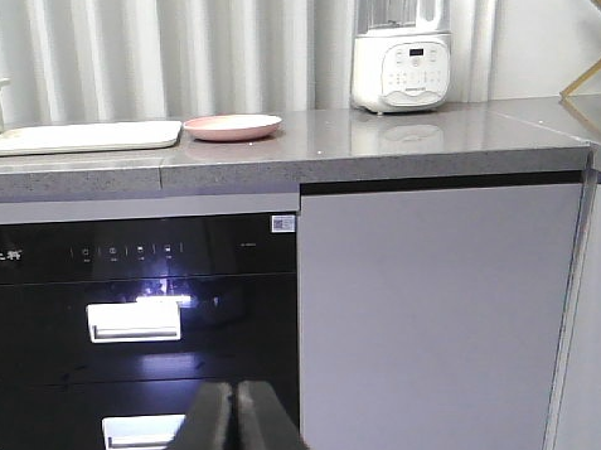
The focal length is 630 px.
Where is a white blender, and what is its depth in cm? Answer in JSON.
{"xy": [402, 43], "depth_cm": 131.6}
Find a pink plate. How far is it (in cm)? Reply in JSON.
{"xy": [231, 127], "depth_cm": 120.3}
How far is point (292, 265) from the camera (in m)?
1.08
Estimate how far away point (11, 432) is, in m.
1.19
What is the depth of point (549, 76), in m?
1.53
